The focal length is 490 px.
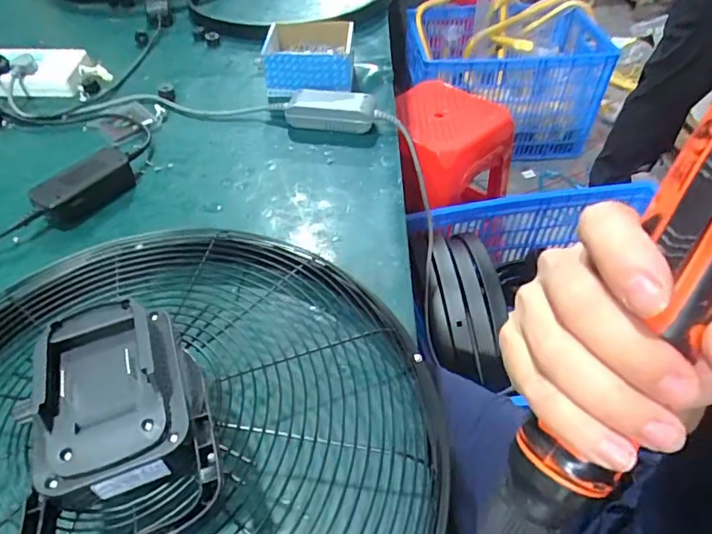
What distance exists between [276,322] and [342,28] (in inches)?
20.87

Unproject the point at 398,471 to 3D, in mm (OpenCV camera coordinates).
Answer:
(32, 156, 375)

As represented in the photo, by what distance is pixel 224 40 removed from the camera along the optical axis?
0.895 m

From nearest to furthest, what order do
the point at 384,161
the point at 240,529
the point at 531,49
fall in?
the point at 240,529, the point at 384,161, the point at 531,49

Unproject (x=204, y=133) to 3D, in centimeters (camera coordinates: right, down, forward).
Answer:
(-21.8, -19.2, 69.8)

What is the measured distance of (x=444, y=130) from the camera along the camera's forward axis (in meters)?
1.108

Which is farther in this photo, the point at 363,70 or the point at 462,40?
the point at 462,40

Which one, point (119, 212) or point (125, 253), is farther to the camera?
point (119, 212)

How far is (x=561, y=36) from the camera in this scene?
5.074 ft

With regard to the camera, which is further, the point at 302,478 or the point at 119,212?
the point at 119,212

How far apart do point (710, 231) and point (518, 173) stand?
162.7cm

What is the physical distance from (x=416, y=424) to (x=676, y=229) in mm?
276

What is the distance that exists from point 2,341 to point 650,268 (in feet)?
1.456

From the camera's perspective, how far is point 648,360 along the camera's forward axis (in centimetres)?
17.3

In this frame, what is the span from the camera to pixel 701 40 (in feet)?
3.617

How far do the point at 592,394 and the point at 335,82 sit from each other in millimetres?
629

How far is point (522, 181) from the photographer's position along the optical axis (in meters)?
1.706

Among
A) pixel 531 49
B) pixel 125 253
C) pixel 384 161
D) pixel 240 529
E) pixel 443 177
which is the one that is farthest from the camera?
pixel 531 49

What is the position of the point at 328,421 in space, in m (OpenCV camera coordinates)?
(-0.023, 0.128, 0.407)

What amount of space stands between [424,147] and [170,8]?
599 mm

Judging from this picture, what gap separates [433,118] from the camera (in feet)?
3.726

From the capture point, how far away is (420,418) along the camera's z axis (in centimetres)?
40.5

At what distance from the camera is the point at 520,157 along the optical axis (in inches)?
66.22
